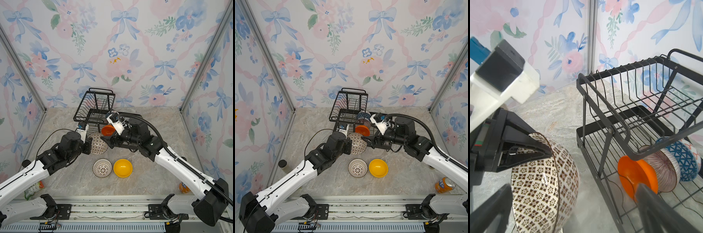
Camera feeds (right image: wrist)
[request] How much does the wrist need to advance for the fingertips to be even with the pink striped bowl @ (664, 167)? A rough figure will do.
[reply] 19 cm
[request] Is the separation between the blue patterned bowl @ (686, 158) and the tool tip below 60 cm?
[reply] Yep
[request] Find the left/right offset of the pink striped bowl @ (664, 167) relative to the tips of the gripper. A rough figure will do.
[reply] Right: 24 cm
